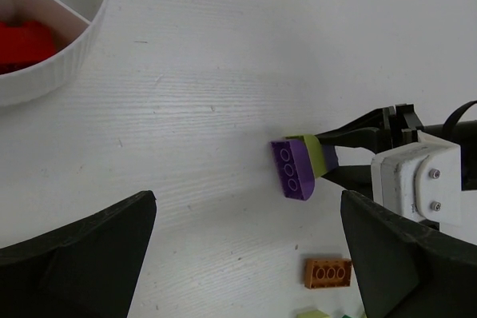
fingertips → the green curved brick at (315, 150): 18 centimetres
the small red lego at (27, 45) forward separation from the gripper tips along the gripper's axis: 8 centimetres
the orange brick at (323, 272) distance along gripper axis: 4 centimetres
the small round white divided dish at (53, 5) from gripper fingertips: 14 centimetres
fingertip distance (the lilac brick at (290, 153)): 16 centimetres
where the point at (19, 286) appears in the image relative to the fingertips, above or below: below
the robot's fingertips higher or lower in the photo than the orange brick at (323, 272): higher
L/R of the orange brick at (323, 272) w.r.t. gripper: right
